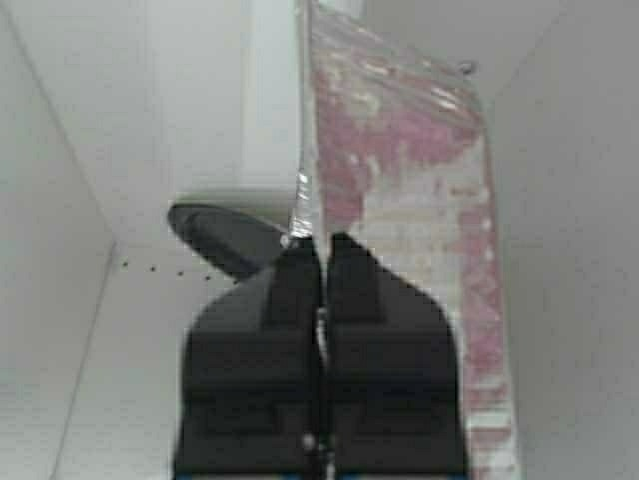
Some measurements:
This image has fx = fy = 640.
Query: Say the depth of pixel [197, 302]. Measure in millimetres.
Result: About 718 millimetres from the camera.
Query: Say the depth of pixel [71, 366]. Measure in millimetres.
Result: About 609 millimetres from the camera.
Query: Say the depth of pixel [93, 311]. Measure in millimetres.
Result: About 669 millimetres from the camera.
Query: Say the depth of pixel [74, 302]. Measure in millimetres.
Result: About 605 millimetres from the camera.
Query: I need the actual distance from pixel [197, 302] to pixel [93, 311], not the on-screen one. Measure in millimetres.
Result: approx 109 millimetres
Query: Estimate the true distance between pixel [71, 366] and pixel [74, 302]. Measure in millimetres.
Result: They're about 62 millimetres apart.
